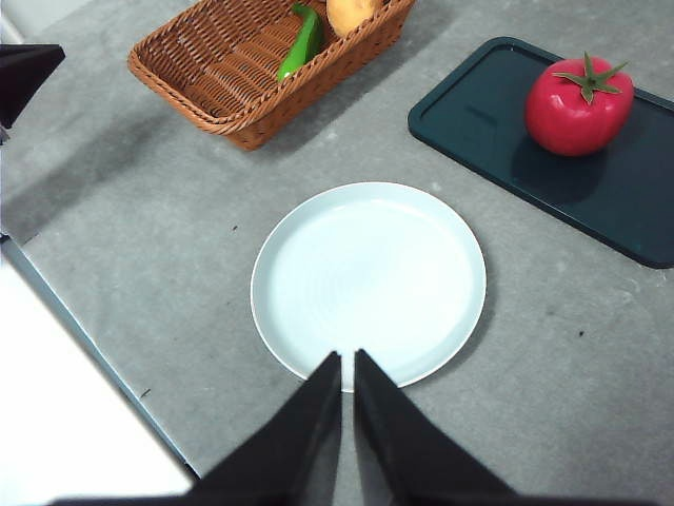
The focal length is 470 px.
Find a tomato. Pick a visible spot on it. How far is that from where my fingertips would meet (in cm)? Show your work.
Where the fingertips would meet: pixel (349, 365), depth: about 12.3 cm
Tomato: pixel (579, 104), depth: about 36.9 cm
Ahead = object depth - fingertip depth = 36.9 - 12.3 = 24.6 cm
Right of the fingertips: about 18.0 cm
Down from the fingertips: about -14.3 cm
Straight-line distance = sqrt(ahead^2 + right^2 + down^2) = sqrt(24.6^2 + 18.0^2 + (-14.3)^2) = 33.7 cm
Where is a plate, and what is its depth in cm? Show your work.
Position in the image: (369, 284)
Edge pixels: (253, 273), (484, 292)
Span in pixels = sqrt((484 - 253)^2 + (292 - 273)^2) = 232 px
Physical span: about 18.4 cm
Depth = focal length * physical span / span in pixels = 470 * 18.4 / 232 = 37.3 cm
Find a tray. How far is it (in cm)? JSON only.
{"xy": [632, 200], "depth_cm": 38.6}
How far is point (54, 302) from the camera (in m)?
0.435
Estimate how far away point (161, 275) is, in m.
0.426
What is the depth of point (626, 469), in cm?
29.6
